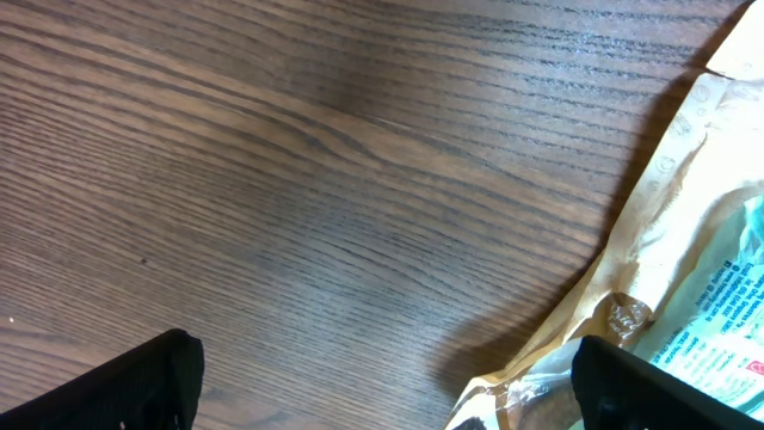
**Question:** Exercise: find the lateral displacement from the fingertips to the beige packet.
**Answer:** Right by 4.2 inches

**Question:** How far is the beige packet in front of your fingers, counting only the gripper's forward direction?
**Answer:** 2.0 inches

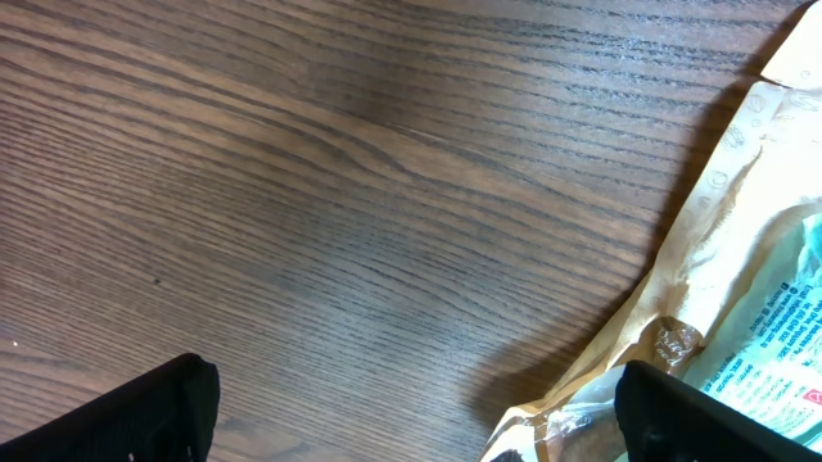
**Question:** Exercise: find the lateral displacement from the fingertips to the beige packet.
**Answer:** Right by 4.2 inches

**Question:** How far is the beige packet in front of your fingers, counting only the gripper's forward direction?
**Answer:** 1.9 inches

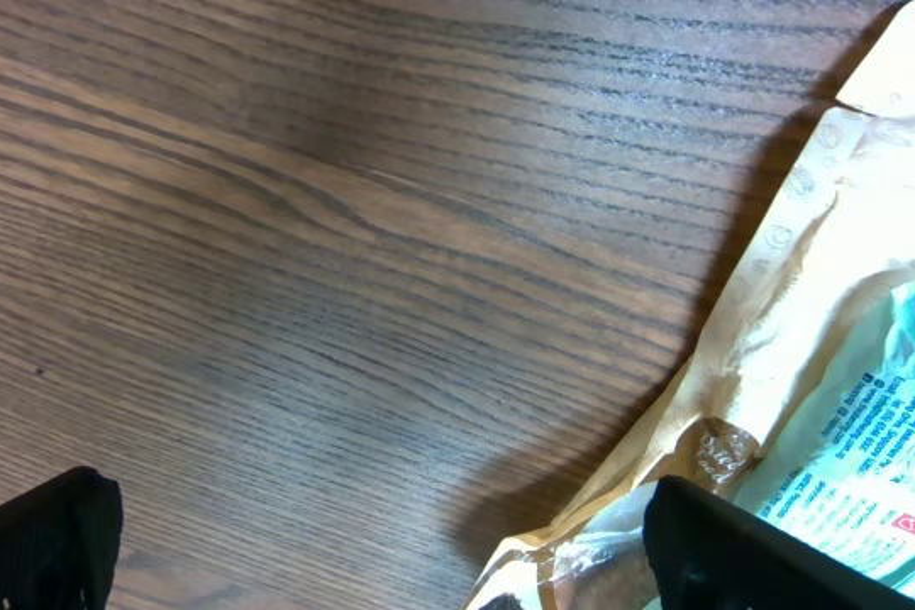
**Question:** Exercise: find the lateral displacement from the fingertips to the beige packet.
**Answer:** Right by 4.2 inches

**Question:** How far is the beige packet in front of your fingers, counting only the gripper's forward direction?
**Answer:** 2.0 inches

